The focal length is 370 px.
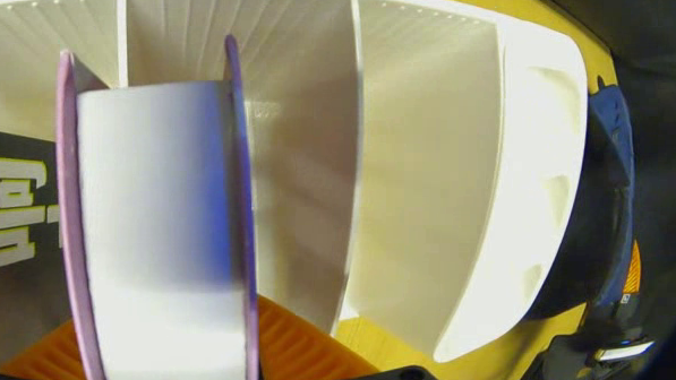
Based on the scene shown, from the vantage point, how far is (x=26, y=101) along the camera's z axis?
0.14m

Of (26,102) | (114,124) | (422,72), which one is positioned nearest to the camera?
(114,124)

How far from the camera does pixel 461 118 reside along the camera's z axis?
0.21 metres

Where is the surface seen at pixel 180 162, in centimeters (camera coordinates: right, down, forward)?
(-3.2, -0.6, 6.8)

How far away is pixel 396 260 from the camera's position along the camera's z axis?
0.27 meters

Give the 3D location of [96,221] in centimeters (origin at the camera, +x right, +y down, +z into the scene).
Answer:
(-4.9, 0.9, 6.3)

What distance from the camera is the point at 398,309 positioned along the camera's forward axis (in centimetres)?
26.4

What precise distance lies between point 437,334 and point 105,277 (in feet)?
0.68

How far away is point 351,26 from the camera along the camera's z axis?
0.454 ft

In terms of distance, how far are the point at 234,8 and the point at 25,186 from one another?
0.410 ft

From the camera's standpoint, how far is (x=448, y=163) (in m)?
0.22

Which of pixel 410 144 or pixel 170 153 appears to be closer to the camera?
pixel 170 153

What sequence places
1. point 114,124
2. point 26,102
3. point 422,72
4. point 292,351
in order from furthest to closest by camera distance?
1. point 422,72
2. point 26,102
3. point 292,351
4. point 114,124

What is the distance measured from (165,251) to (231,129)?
0.03 meters

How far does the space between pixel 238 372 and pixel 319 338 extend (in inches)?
1.68

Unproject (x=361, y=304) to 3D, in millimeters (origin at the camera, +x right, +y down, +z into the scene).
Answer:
(29, 116, 317)

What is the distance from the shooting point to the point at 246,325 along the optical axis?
0.247ft

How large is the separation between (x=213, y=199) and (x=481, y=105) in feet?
0.56

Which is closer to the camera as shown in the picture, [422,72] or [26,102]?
[26,102]

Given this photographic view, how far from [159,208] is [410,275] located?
218 millimetres

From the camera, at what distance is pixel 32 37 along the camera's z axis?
0.334 ft

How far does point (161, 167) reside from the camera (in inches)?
2.64

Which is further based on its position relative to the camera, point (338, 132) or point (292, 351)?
point (338, 132)
